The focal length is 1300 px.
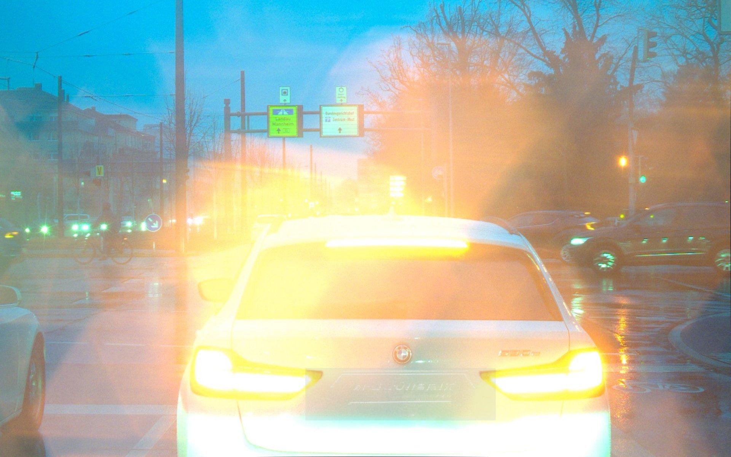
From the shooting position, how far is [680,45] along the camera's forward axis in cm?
1655

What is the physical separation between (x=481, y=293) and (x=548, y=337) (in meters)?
0.31

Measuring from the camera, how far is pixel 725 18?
16342mm

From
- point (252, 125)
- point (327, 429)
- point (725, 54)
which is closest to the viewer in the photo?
point (327, 429)

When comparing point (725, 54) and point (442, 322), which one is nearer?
point (442, 322)

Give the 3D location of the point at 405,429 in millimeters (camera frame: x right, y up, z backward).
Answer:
(157, -761, -4871)

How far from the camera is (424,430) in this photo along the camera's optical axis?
191 inches

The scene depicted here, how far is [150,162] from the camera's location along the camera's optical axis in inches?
1930

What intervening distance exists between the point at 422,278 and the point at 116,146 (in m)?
44.9

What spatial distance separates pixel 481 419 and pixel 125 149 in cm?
4064

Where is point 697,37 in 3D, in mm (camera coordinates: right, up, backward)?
(4231, 2345, -16499)

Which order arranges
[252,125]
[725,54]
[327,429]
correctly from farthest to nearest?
[252,125] > [725,54] > [327,429]

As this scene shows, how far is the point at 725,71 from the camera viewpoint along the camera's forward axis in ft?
54.0

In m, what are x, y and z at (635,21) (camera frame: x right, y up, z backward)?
(3.47, 2.56, -16.63)

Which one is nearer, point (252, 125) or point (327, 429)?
point (327, 429)

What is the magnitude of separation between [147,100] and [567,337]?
1771 inches

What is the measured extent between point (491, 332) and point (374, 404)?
52 cm

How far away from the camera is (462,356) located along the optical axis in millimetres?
4866

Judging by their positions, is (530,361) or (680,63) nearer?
(530,361)

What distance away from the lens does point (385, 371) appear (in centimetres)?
487

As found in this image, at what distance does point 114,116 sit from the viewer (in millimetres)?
48741

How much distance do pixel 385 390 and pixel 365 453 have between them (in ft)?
0.80

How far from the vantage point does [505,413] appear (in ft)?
16.0
